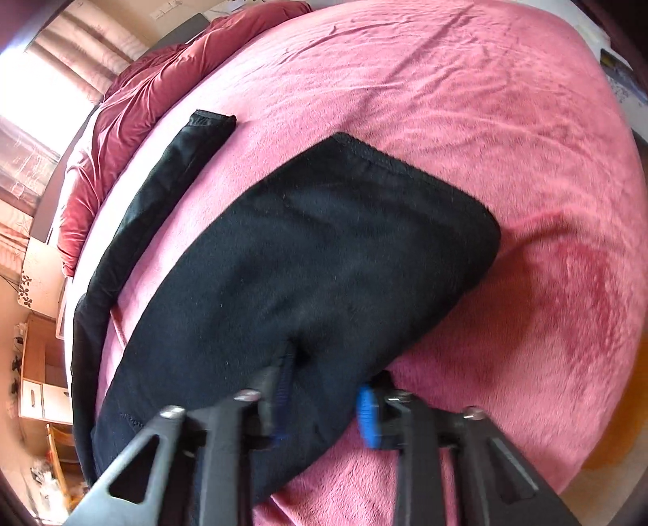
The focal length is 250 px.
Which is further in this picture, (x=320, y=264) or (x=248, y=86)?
(x=248, y=86)

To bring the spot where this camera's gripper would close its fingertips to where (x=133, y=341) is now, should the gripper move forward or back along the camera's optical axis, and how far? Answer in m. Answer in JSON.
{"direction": "forward", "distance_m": 0.025}

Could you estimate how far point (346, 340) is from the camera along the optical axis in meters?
0.09

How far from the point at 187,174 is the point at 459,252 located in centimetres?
24.2

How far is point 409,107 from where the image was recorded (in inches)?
5.35

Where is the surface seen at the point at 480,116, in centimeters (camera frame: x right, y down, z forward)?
(10.3, -10.8, 11.1)

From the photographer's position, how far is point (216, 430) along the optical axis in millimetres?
58

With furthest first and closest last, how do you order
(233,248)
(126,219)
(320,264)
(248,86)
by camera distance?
(248,86)
(126,219)
(233,248)
(320,264)

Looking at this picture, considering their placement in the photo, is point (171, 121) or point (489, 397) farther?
point (171, 121)

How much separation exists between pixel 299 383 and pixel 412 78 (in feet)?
0.77

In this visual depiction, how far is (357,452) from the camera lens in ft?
0.30

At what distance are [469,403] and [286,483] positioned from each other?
0.10m

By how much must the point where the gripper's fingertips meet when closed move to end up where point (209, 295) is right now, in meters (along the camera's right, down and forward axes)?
(-0.066, -0.029, 0.002)

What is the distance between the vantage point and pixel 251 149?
0.627 ft

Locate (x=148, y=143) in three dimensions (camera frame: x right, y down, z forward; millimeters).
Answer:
(-519, -412, 520)

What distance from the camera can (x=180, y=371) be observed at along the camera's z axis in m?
0.13

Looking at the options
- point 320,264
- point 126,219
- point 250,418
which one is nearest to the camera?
point 250,418

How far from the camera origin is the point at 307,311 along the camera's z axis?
0.343 ft

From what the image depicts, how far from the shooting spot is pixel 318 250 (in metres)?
0.11

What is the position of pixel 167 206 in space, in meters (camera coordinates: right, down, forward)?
(-0.155, -0.075, 0.206)

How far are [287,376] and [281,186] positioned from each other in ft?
0.34

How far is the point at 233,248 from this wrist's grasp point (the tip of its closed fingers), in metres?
0.07

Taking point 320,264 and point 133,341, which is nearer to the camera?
point 320,264

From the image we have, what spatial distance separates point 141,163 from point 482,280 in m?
0.70

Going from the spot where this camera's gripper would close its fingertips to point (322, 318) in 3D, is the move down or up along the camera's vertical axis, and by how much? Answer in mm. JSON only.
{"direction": "up", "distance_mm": 21}

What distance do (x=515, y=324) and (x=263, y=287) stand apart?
0.384 feet

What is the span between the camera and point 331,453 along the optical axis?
3.78 inches
